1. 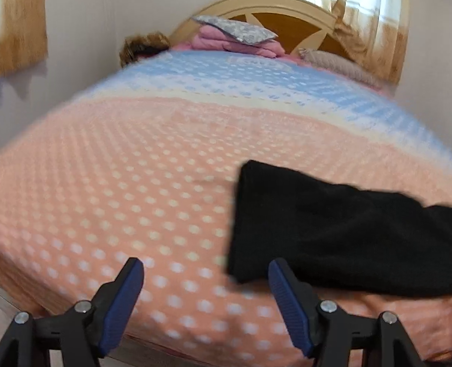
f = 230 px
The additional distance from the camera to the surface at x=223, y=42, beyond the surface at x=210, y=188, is 920 millimeters.
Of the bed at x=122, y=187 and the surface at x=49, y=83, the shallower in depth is the bed at x=122, y=187.
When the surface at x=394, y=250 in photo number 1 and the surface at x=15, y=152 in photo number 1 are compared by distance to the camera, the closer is the surface at x=394, y=250 in photo number 1.
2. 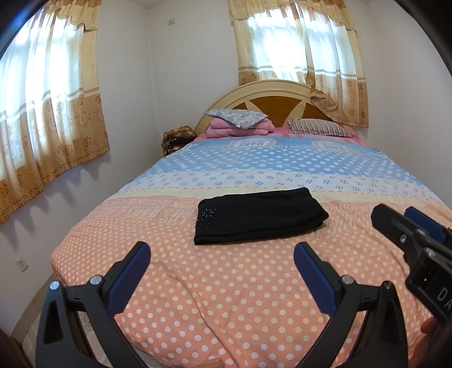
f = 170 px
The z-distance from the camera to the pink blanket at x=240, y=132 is 1348 millimeters.
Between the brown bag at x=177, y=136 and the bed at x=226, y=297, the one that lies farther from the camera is the brown bag.
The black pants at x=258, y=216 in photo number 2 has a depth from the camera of 368 millimeters.
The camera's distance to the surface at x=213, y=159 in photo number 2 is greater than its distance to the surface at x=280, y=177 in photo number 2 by 285 millimeters.
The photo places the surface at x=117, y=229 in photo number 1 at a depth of 193 millimeters.
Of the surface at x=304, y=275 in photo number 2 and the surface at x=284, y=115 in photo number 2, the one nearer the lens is the surface at x=304, y=275 in photo number 2.
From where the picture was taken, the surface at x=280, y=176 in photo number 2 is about 594 millimeters away.
